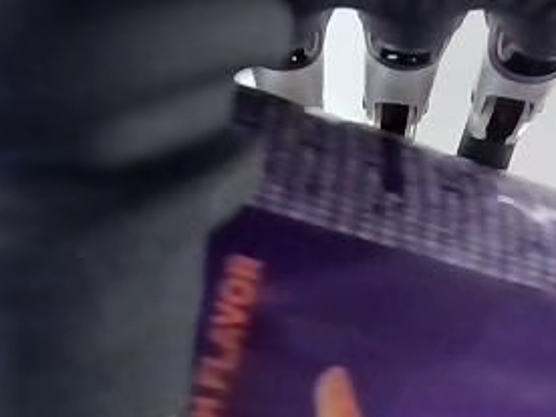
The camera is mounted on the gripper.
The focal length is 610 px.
**Question:** Depth ordering question: the point at column 218, row 262 in front of the point at column 317, row 121 relative to the camera?
A) Yes
B) No
**Answer:** A) Yes

**Question:** Tell me how far it is between the point at column 432, row 345 and the point at column 339, row 218.
A) 1 inch
B) 2 inches
C) 3 inches
D) 6 inches
**Answer:** A) 1 inch

**Question:** Give the depth of the point at column 369, row 202 relative to the camera.
A) 4 inches
B) 12 inches
C) 22 inches
D) 7 inches
**Answer:** A) 4 inches

**Question:** Distance of the point at column 389, row 244 from the lens?
A) 11 inches
B) 4 inches
C) 6 inches
D) 19 inches
**Answer:** B) 4 inches

**Question:** I'd like to know the distance between the point at column 333, row 135 and the point at column 389, row 244. No need to be exact.
**Answer:** 1 inch

**Question:** From the camera, how far is the point at column 432, row 345?
A) 3 inches
B) 12 inches
C) 6 inches
**Answer:** A) 3 inches

**Question:** Work out how far the point at column 339, row 218 is from the camera's viewpoint.
A) 2 inches
B) 4 inches
C) 1 inch
**Answer:** B) 4 inches

